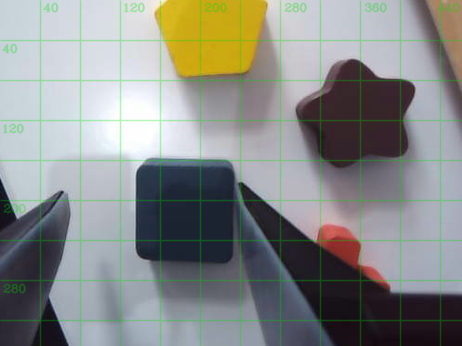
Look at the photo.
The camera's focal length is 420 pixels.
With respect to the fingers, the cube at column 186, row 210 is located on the right.
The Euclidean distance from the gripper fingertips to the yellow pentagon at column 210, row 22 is 6.0 cm.
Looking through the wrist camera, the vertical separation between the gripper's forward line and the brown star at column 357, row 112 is 2.8 cm up.
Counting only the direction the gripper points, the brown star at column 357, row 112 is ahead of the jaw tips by 0.6 cm.
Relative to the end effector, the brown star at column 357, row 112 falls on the right.
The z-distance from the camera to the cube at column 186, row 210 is 13.9 cm.
